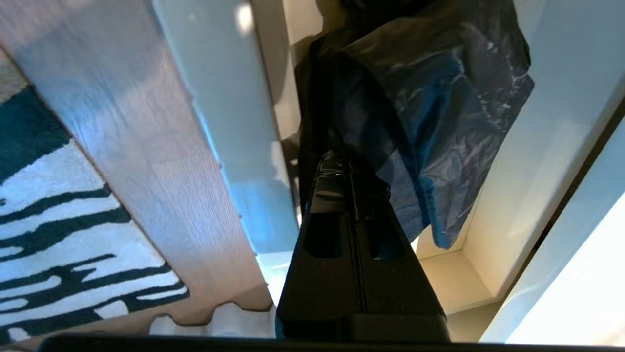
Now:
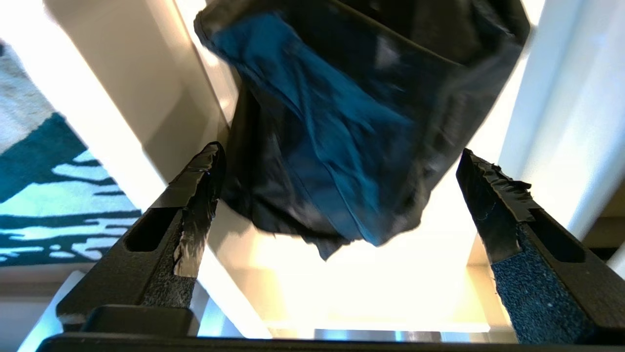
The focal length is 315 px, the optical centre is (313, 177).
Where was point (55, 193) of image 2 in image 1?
out of view
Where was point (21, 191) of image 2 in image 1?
out of view
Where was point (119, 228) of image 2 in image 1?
[12, 300]
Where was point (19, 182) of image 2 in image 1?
out of view
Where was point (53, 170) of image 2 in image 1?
out of view
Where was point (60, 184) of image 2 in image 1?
out of view
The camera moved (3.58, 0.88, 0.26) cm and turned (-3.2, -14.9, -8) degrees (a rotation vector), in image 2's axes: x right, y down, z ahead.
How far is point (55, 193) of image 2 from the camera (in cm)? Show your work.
In image 1: out of view, so can't triangulate
Depth: about 76.1 cm
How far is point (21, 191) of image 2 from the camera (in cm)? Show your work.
In image 1: out of view, so can't triangulate
Depth: about 76.6 cm
